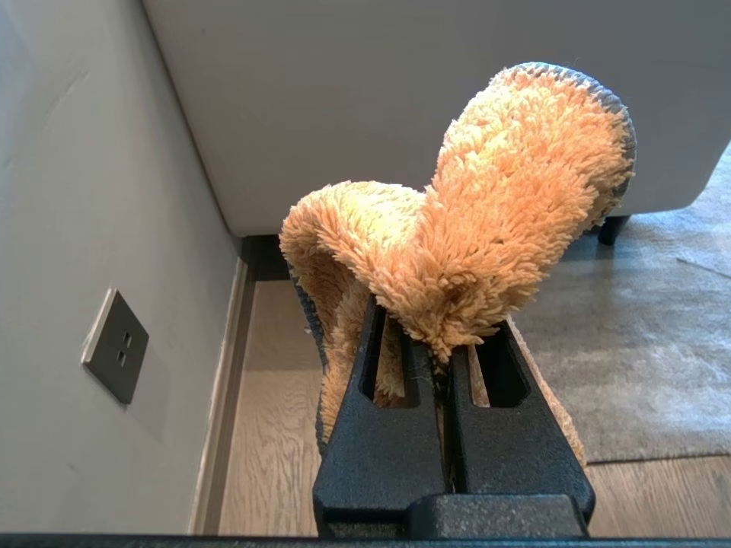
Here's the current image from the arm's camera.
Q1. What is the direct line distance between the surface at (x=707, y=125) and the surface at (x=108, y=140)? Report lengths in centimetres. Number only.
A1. 81.7

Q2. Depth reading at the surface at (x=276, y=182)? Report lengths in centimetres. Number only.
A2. 79.3

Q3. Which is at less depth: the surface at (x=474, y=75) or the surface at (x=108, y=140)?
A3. surface at (x=108, y=140)

